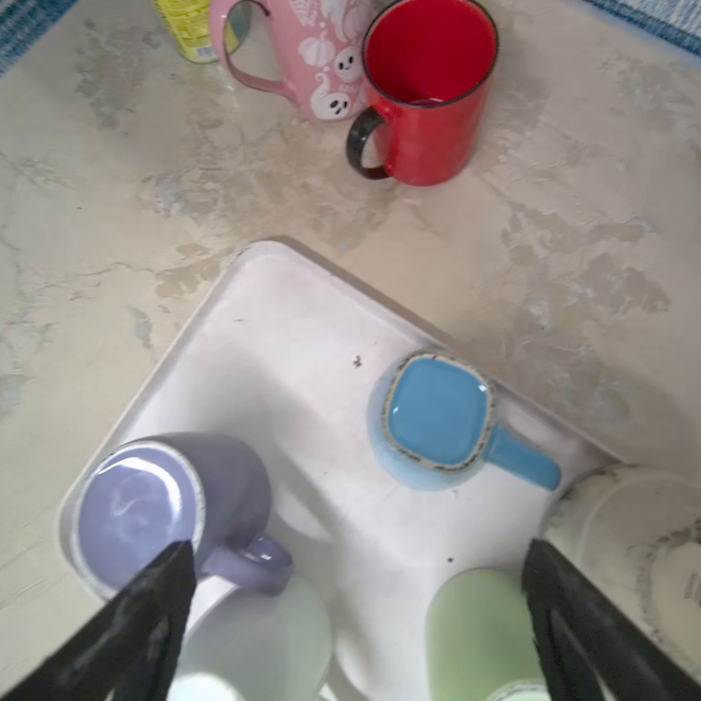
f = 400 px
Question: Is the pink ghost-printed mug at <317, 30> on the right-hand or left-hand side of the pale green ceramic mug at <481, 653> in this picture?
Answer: Left.

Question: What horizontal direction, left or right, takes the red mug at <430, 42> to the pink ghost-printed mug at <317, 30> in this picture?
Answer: Left.

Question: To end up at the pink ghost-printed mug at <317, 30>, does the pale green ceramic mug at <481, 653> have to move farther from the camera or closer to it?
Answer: Farther.

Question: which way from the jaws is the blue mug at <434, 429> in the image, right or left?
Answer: Right.

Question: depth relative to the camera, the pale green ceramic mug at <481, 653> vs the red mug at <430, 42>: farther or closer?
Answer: Closer.

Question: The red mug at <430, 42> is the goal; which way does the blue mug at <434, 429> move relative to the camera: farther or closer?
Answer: Farther.

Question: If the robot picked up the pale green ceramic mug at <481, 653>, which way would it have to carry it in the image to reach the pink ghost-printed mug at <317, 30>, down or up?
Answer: Up.

